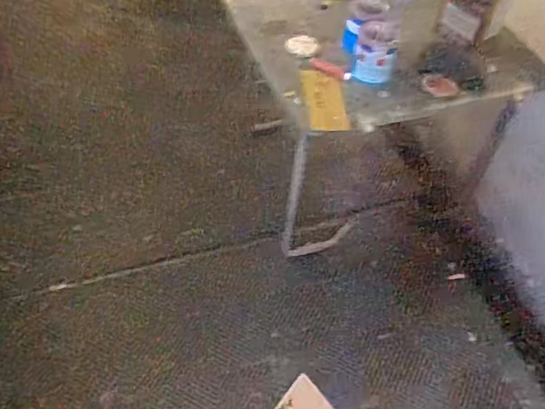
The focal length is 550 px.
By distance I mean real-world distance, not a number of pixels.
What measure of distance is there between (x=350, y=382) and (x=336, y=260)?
376mm

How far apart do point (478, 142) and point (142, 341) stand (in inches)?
50.58

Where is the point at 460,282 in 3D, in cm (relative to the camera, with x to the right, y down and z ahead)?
(62.4, 25.8, 183.4)

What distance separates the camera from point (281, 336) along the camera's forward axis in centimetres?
175.8

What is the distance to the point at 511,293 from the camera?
1.88 meters

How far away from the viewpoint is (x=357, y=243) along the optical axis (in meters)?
1.76

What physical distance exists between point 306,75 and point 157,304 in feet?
3.00

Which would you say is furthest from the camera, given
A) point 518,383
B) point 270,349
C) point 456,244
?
point 456,244

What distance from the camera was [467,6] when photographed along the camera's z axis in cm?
142.9

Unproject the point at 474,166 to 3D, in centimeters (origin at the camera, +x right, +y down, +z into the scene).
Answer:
(69.2, -13.1, 188.9)

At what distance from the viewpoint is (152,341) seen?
177.8 cm

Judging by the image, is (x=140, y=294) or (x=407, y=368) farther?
(x=140, y=294)

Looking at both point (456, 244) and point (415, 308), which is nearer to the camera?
point (415, 308)

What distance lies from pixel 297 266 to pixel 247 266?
0.17 meters

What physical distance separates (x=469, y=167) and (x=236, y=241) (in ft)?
2.77

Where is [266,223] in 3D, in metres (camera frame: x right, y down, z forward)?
(-0.022, 0.065, 1.865)

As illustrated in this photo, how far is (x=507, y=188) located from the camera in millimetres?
1807

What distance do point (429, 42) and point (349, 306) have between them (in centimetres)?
82.4

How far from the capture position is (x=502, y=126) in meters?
1.73

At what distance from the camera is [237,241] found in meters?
1.89

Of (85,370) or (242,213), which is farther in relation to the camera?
(242,213)

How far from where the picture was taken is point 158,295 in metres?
1.82

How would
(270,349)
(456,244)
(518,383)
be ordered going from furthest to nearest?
(456,244) → (270,349) → (518,383)
